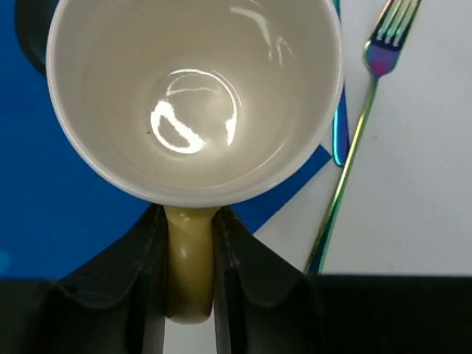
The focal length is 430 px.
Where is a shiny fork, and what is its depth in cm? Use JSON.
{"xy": [383, 42], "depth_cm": 28.8}
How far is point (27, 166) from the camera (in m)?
0.271
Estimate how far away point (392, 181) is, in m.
0.281
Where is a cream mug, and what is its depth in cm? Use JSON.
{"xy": [193, 53], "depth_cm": 14.9}
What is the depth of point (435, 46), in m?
0.291
